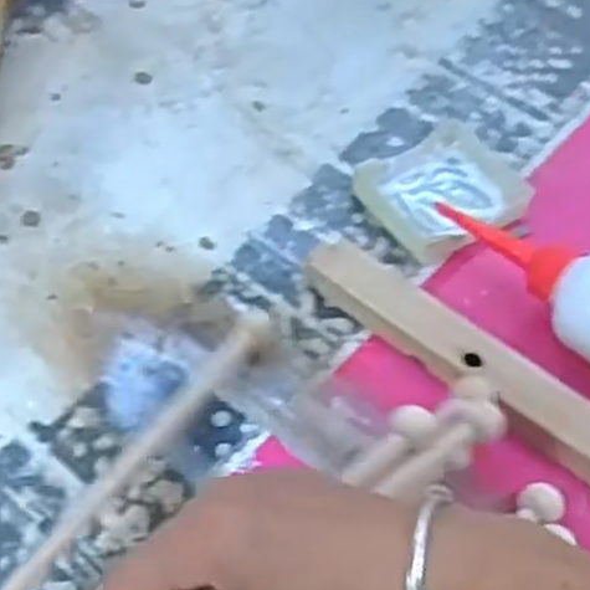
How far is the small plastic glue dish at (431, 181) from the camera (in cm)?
54.5
